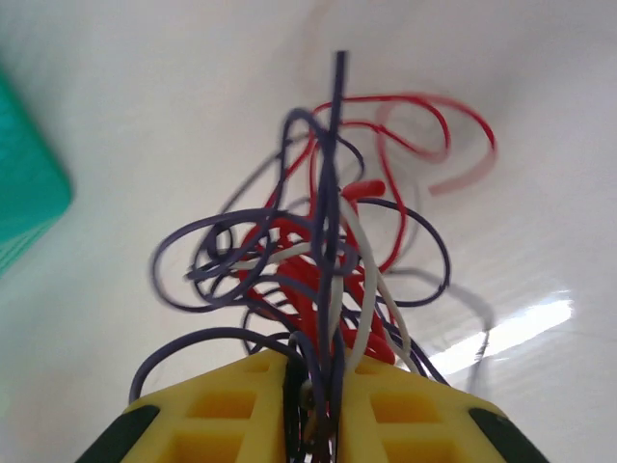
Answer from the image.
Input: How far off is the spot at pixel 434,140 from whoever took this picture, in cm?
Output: 14.2cm
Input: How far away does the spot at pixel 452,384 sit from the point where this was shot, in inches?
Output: 6.6in
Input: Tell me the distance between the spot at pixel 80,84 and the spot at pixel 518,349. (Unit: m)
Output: 0.247m
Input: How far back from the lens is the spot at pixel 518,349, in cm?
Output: 15.2cm
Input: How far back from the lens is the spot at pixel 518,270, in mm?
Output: 144mm
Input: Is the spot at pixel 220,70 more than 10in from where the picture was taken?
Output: no
